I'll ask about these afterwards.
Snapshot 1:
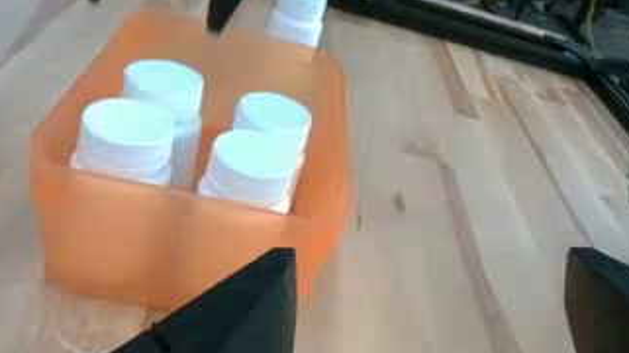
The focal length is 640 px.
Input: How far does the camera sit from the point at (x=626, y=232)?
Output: roughly 0.458 meters
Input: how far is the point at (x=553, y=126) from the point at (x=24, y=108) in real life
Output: roughly 0.453 meters
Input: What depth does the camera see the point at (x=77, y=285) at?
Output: roughly 0.280 meters
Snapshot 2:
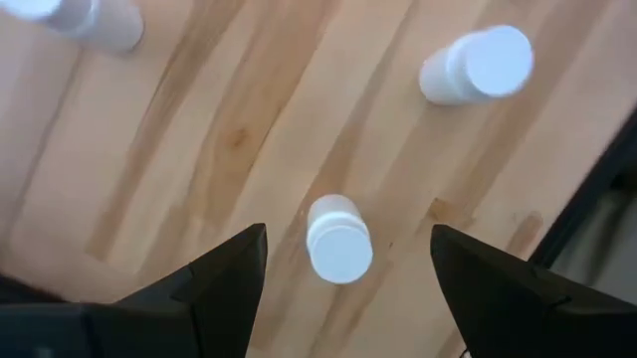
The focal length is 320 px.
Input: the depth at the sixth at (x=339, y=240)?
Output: roughly 0.199 meters
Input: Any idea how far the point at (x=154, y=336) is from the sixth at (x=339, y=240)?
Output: roughly 0.157 meters
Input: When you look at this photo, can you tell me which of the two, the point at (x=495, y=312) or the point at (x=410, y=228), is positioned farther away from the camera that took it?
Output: the point at (x=410, y=228)
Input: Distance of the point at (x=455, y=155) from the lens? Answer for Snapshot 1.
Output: roughly 0.492 meters
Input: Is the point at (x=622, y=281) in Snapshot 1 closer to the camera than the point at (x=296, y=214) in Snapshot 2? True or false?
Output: true
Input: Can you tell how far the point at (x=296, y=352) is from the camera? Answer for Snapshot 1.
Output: roughly 0.287 meters
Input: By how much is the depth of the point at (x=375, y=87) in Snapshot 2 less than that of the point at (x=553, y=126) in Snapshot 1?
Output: 0.335 meters
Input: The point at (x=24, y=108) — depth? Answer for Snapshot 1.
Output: roughly 0.394 meters
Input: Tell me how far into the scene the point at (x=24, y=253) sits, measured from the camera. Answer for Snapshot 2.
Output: roughly 0.269 meters
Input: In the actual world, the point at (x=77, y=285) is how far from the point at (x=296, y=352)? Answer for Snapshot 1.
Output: roughly 0.098 meters
